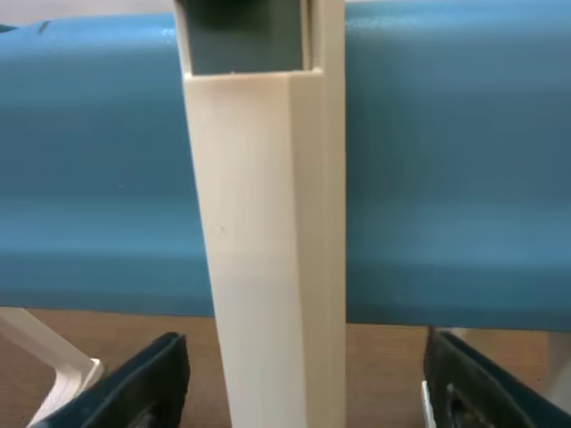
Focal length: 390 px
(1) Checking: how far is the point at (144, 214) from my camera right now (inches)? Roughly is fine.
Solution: 4 inches.
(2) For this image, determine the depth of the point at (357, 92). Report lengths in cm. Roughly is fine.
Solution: 8 centimeters.
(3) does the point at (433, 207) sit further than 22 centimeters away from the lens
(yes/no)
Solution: No.
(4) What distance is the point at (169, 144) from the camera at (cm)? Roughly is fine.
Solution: 9 centimeters.
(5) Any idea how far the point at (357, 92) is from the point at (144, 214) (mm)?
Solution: 61 millimeters.
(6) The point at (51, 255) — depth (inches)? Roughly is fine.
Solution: 4 inches.
